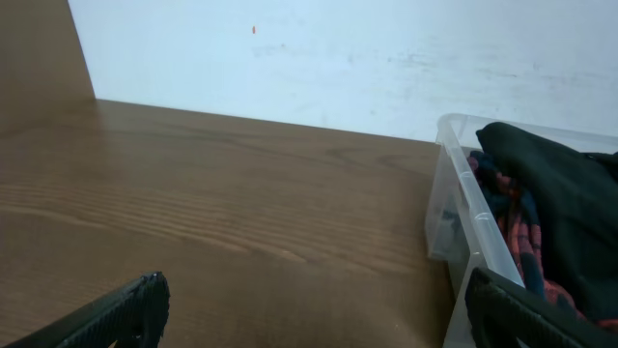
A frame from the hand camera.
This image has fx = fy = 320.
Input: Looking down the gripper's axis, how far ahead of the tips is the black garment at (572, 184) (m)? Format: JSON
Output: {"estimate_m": 0.118}
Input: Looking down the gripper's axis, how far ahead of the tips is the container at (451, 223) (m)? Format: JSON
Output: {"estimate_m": 0.190}
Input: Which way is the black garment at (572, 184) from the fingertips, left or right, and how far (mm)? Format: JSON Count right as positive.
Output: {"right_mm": 180}
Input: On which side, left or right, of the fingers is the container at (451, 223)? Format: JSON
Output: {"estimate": "right"}
